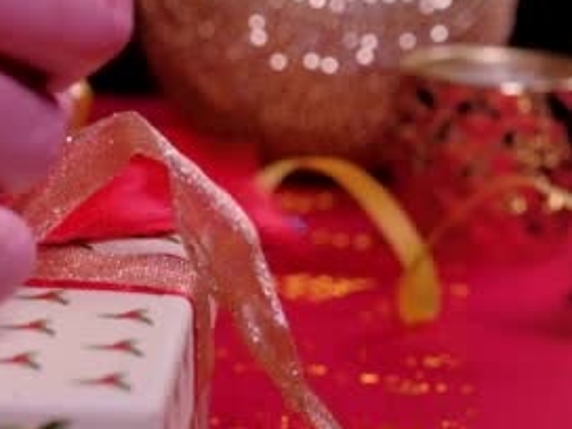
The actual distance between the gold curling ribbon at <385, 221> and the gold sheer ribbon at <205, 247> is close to 170 millimeters.
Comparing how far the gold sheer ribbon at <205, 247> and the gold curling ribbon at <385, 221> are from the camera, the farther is the gold curling ribbon.
